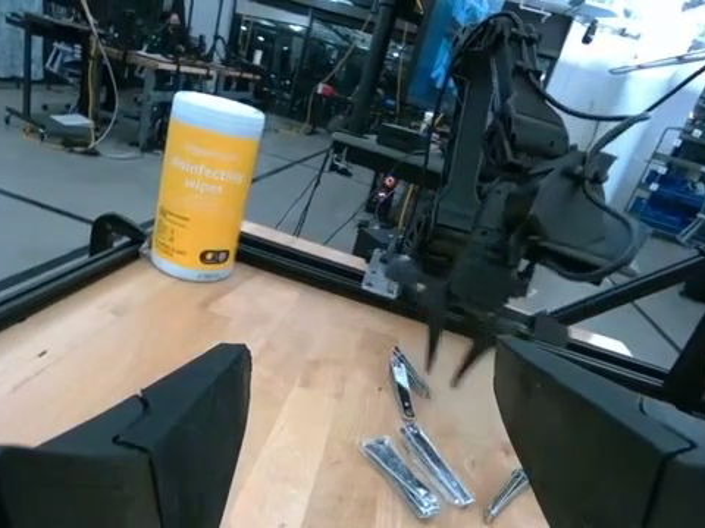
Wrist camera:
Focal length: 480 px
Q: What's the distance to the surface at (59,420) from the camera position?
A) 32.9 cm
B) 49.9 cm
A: A
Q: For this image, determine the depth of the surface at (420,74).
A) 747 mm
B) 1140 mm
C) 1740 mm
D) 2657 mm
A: B
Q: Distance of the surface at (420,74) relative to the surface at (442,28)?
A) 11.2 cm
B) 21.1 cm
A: A
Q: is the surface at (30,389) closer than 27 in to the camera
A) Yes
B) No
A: A
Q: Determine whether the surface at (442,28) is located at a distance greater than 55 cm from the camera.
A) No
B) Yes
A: B
